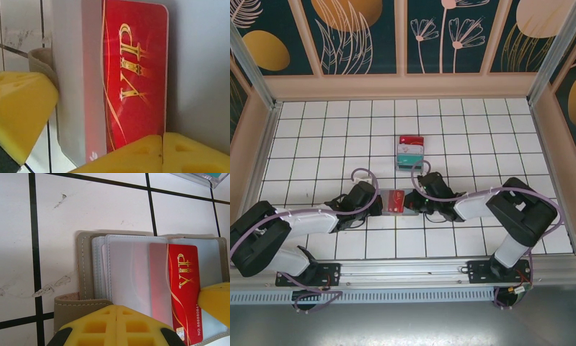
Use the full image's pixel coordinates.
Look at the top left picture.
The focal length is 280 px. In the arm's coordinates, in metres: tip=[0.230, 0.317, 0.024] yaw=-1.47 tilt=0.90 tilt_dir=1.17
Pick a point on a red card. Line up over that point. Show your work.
Red card: pixel (136, 78)
Where the gripper would land: (189, 138)
Error right in the picture ≈ -0.011 m
Error up in the picture ≈ 0.022 m
Picture right, in the arm's axes = (cos(yaw), sin(yaw)) = (cos(-1.47), sin(-1.47)) = (0.101, -0.995)
Picture up, in the arm's axes = (-sin(yaw), cos(yaw)) = (0.995, 0.101)
Move = error right · picture right + error up · picture up = -0.011 · (0.101, -0.995) + 0.022 · (0.995, 0.101) = (0.021, 0.013) m
New position = tip + move = (0.230, 0.317) + (0.021, 0.013) = (0.251, 0.330) m
Distance to move = √(0.021² + 0.013²) = 0.025 m
Lined up before moving (within 0.02 m)? 0.025 ≥ 0.02, so no
